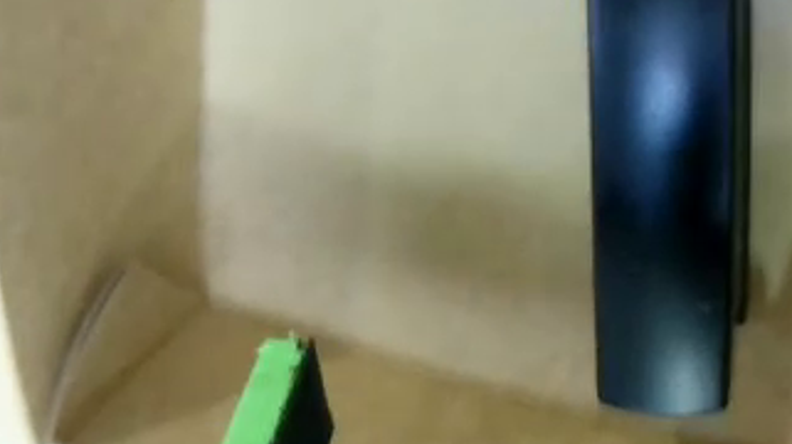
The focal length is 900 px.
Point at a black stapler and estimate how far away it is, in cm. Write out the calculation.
Location: (667, 151)
Edges: (591, 127), (748, 124)
Apparent size = √((748 - 591)² + (127 - 124)²) = 157 px
Physical size ≈ 3.1 cm
Distance from the camera = focal length · physical size / apparent size = 900 · 3.1 / 157 = 17.8 cm
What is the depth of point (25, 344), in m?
0.18
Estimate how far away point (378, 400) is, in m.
0.23
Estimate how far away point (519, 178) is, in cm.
22.2
